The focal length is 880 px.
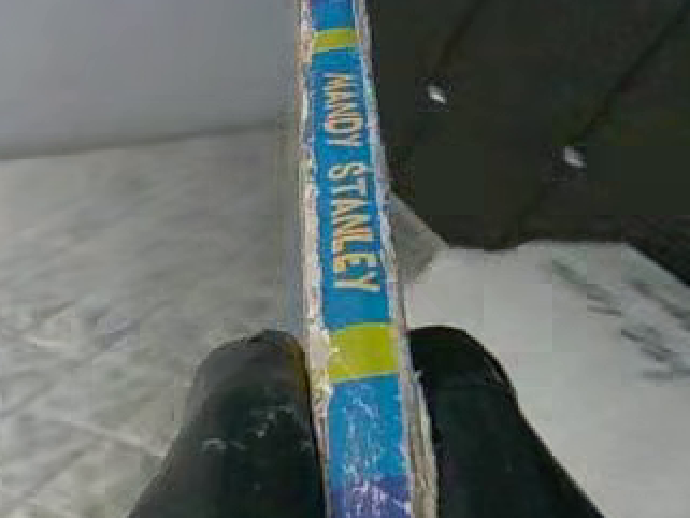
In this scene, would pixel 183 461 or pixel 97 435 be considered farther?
pixel 97 435

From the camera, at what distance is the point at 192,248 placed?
1.034 meters

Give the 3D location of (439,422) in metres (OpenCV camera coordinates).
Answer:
(0.008, 0.014, 0.074)

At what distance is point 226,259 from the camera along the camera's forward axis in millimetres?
1007

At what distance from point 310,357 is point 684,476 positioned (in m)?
0.404

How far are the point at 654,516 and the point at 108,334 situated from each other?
1.928 ft

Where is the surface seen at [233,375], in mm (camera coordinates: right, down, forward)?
(-11, 11, 81)

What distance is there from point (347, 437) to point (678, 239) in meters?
0.670

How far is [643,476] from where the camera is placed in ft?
1.447

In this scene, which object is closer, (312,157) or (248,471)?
(248,471)

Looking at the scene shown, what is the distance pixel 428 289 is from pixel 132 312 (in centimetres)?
37.4

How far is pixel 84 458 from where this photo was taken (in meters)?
0.693

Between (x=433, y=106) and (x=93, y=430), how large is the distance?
0.547 m

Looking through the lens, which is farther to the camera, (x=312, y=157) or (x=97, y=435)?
(x=97, y=435)

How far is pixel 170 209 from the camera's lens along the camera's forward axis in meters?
1.127

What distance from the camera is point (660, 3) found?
26.70 inches

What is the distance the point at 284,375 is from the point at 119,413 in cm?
70.6

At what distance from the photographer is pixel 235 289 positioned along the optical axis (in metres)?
0.946

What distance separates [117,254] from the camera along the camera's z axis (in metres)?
1.014

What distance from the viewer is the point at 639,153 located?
720 mm

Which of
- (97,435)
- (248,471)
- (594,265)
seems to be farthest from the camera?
(97,435)

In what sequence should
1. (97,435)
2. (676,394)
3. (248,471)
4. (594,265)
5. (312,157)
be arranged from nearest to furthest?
(248,471) → (312,157) → (676,394) → (594,265) → (97,435)

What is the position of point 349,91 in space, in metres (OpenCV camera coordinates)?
(0.000, -0.023, 0.121)
